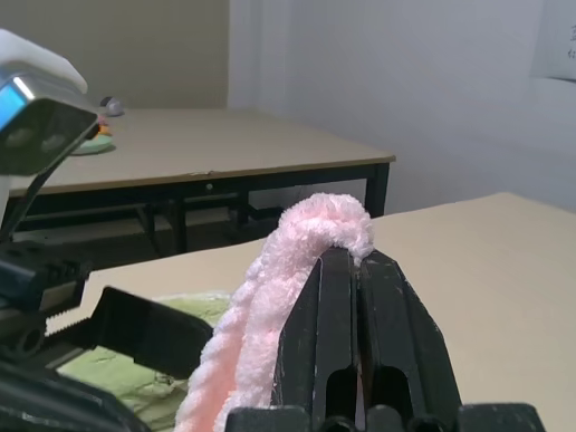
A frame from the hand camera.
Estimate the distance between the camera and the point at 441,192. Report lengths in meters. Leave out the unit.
1.6
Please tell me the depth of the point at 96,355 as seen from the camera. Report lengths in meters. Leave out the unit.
0.4
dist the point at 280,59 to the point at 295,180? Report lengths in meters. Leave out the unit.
1.3
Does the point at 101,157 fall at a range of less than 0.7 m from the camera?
No
